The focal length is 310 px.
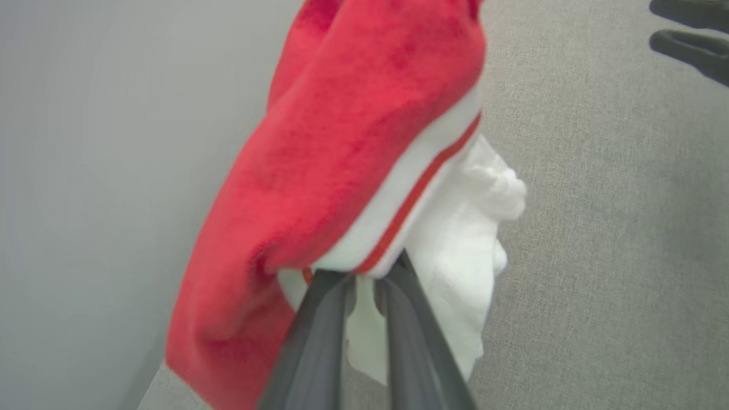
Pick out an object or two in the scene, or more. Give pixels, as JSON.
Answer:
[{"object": "garment", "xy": [353, 142]}]

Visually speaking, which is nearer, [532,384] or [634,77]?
[532,384]

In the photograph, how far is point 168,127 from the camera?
0.428m

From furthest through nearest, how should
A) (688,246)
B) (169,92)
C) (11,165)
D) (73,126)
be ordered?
(169,92)
(73,126)
(11,165)
(688,246)

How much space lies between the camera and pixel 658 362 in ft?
0.703

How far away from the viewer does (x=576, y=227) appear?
260mm

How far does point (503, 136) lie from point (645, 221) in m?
0.136

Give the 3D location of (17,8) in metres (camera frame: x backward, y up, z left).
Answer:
(-0.251, 0.184, 0.323)

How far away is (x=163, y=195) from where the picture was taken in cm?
43.3

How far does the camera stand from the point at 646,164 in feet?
0.906

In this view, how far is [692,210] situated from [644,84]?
140mm

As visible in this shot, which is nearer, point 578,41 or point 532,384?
point 532,384

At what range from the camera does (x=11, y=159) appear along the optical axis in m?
0.283

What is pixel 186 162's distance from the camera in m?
0.453

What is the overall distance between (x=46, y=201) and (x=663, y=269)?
0.602 meters

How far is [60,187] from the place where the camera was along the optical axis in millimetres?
331

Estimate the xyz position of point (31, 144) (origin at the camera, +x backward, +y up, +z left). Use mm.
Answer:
(-295, 64, 350)

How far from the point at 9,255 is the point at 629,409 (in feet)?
1.913
